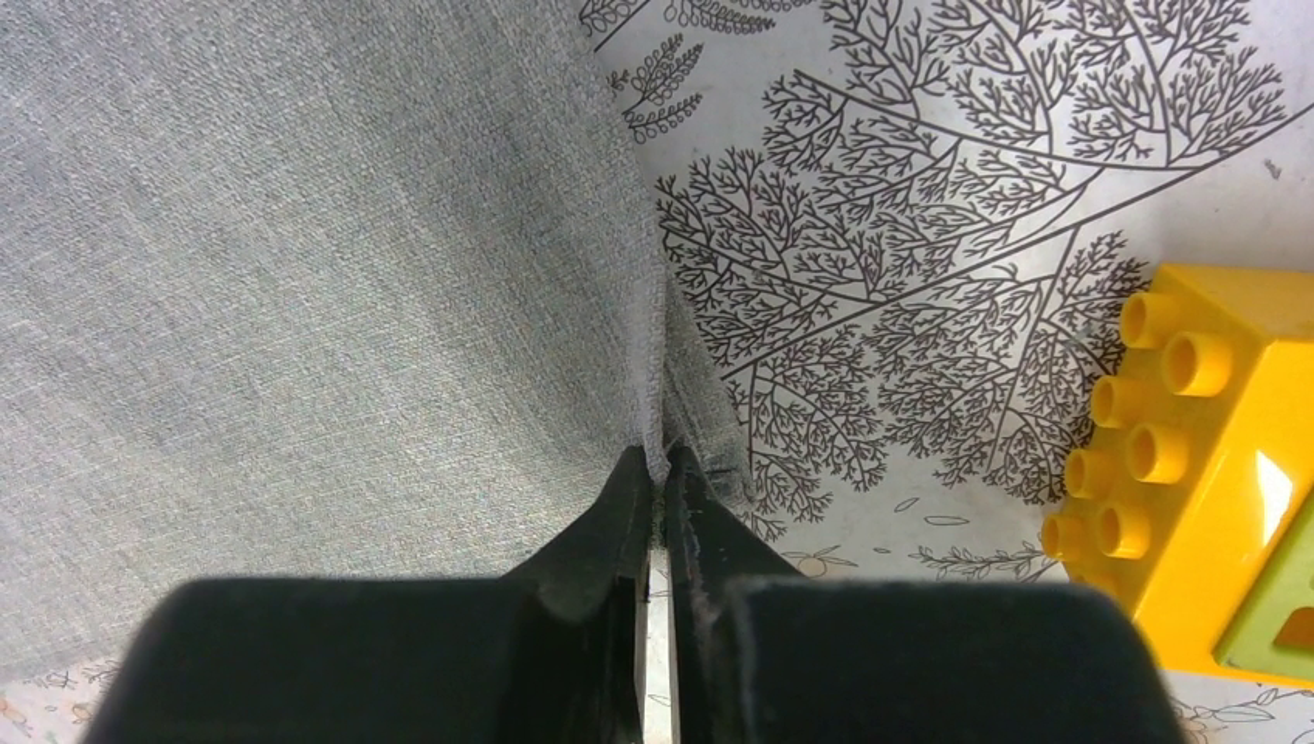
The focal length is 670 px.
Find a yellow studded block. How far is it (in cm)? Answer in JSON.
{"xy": [1170, 523], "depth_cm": 10.4}
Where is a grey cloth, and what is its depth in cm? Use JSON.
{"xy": [349, 347], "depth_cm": 15.3}
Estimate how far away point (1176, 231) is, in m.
0.112
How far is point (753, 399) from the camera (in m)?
0.141
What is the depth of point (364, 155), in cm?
12.9
